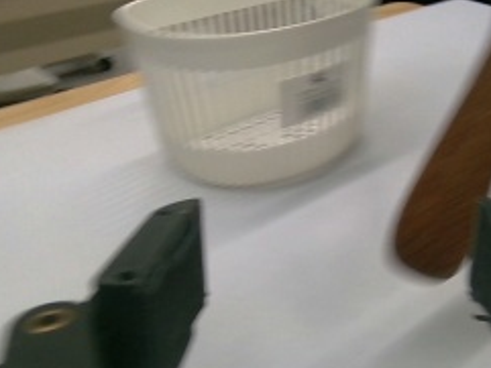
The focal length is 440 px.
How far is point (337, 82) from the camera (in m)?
0.27
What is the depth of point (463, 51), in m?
0.45
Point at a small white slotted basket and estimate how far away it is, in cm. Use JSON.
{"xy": [247, 45], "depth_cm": 22.5}
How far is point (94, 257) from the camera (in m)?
0.25
